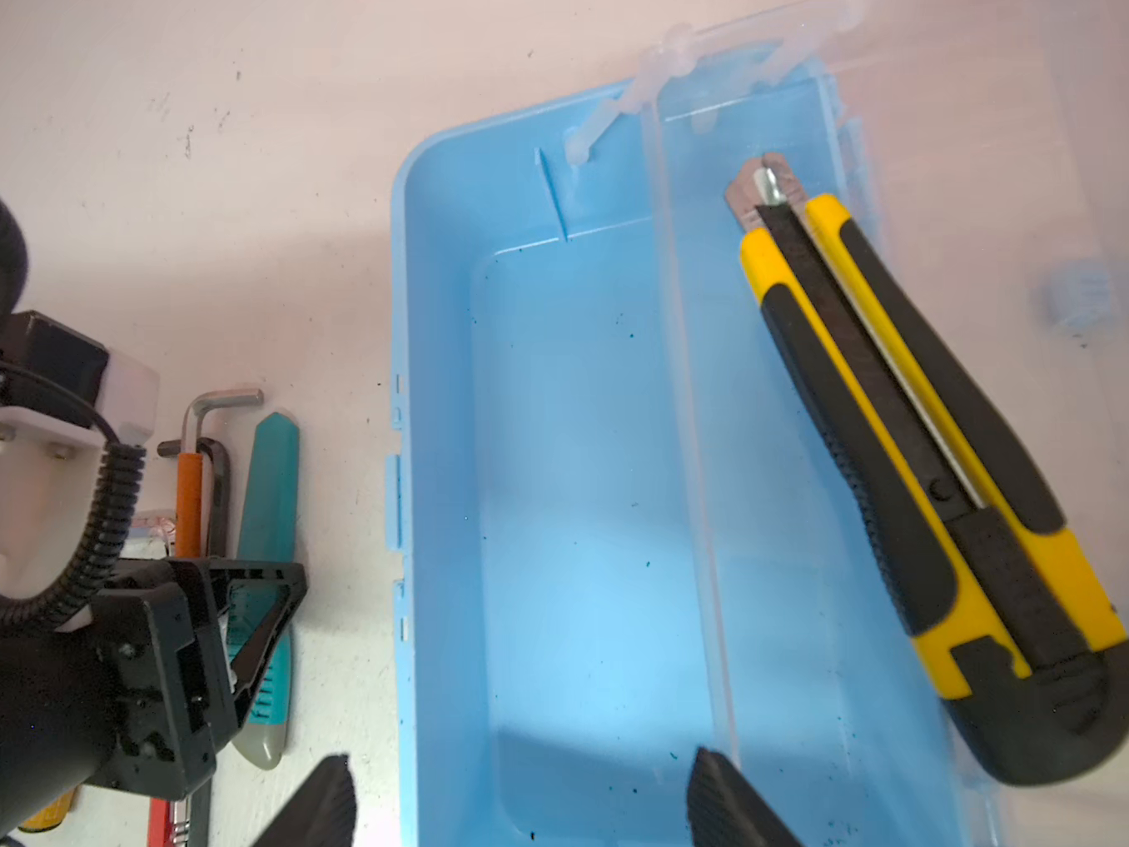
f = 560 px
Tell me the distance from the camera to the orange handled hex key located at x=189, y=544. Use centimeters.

28.8 cm.

